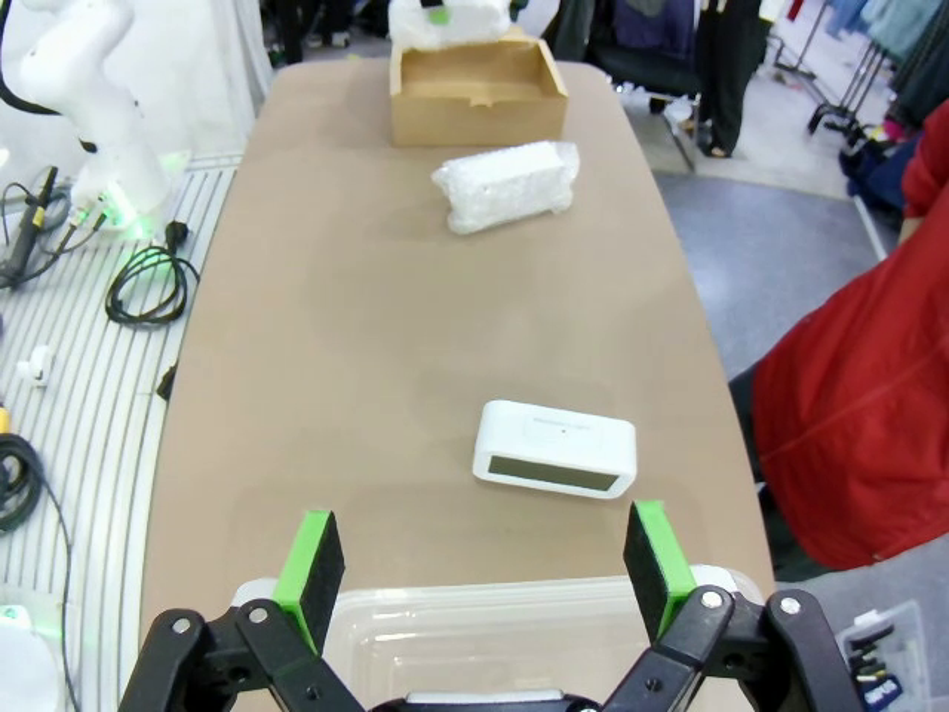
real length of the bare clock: 14 cm
